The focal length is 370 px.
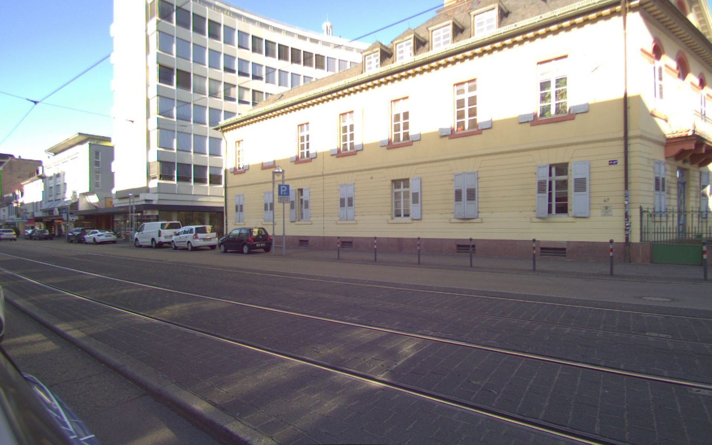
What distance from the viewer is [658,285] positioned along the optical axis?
8.73 metres

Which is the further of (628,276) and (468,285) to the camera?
(628,276)

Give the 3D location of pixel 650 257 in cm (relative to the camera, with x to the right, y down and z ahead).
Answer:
(1010, 120, 1246)

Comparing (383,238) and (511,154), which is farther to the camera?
(383,238)

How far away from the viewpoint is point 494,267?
12597mm

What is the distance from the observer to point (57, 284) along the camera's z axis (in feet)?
31.6

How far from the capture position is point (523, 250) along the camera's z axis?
15.0 meters

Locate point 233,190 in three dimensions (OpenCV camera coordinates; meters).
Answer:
(-8.87, -2.31, 28.15)

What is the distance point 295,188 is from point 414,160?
872 centimetres

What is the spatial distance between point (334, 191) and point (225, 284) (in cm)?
1301

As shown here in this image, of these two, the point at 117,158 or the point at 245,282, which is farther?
the point at 117,158

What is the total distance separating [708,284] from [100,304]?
13.5 m

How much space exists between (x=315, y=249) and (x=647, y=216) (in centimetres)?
1584

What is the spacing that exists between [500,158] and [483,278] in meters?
7.24

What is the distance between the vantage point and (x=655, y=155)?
13414 millimetres

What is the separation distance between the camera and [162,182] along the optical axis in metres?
37.7

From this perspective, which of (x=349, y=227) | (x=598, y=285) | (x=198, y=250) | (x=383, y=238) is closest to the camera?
(x=598, y=285)

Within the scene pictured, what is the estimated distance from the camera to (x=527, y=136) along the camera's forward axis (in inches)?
587

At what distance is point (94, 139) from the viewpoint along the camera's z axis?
54313 mm

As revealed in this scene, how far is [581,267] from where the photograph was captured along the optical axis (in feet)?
39.7

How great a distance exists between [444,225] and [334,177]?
291 inches

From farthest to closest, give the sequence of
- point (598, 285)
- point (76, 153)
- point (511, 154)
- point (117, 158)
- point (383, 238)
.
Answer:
point (76, 153) > point (117, 158) > point (383, 238) > point (511, 154) > point (598, 285)

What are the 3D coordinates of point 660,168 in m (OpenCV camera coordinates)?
(11.35, -1.86, 13.56)
